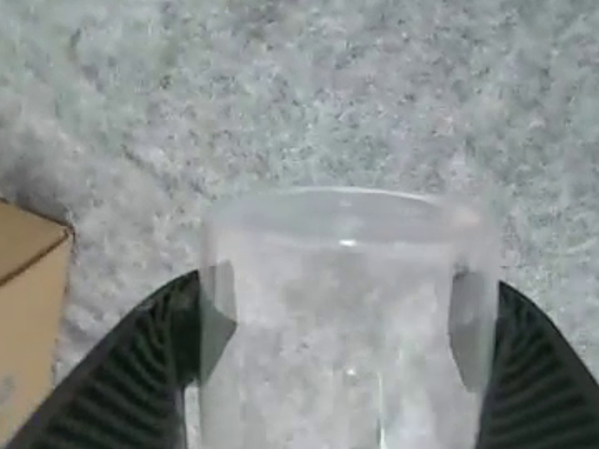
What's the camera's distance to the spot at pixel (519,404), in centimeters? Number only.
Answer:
9.8
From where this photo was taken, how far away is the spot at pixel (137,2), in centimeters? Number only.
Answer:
19.3
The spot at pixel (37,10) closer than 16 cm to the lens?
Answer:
no
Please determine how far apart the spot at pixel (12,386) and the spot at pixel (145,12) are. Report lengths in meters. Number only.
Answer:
0.112
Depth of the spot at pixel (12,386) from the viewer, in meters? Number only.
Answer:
0.223
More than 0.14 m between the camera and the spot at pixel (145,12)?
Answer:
yes
